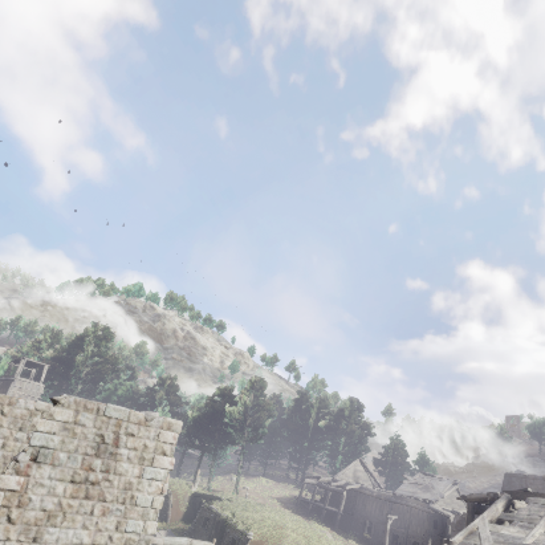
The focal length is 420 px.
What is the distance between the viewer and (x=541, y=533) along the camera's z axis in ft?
48.3

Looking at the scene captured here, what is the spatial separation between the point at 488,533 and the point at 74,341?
53570mm

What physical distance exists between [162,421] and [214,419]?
38.2m

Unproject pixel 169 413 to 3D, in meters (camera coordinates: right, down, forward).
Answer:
(-14.38, 20.53, 58.50)

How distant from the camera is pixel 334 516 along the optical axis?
4577cm

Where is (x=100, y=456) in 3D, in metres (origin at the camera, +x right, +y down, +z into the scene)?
(-5.43, 6.01, 13.15)

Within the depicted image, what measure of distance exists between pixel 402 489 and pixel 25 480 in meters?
41.6

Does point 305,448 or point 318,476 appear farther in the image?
point 305,448

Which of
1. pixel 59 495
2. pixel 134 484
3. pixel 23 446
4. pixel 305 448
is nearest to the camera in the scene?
pixel 59 495

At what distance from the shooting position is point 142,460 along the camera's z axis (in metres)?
13.8

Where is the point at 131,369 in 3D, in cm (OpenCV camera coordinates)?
(-2524, 1871, 7730)

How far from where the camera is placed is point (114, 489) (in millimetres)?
13063

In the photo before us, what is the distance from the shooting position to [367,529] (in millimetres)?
46262

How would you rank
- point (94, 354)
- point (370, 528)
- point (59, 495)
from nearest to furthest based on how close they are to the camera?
point (59, 495), point (370, 528), point (94, 354)

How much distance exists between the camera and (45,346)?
60.8m

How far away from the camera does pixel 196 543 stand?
17.9 metres

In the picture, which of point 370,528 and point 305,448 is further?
point 305,448

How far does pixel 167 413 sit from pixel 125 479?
48078mm

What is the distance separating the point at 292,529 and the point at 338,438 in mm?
43020

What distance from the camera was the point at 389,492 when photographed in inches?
1772

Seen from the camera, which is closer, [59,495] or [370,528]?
[59,495]

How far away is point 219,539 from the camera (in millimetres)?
29316

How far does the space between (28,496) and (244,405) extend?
1566 inches
